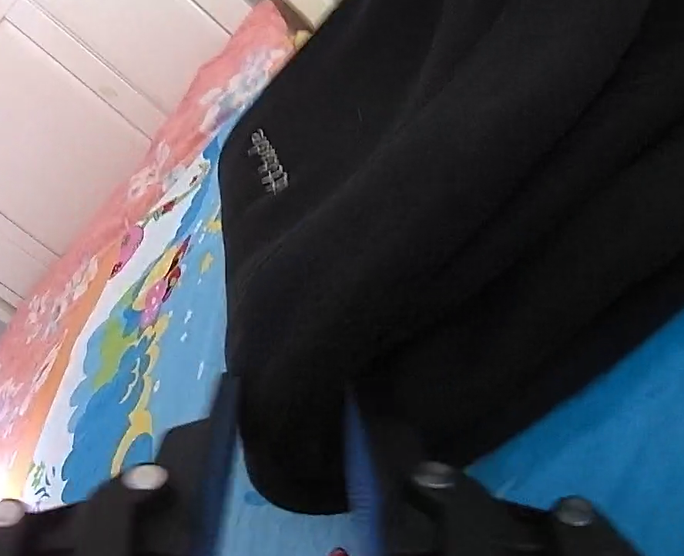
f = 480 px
distance from camera to pixel <620, 420>?
9.7 cm

Compute the depth of the blue cartoon bedspread seen at <681, 419> in camera coordinates.
8.5 cm

From the camera, how far is the white headboard seen at <64, 71>?
86.8 cm

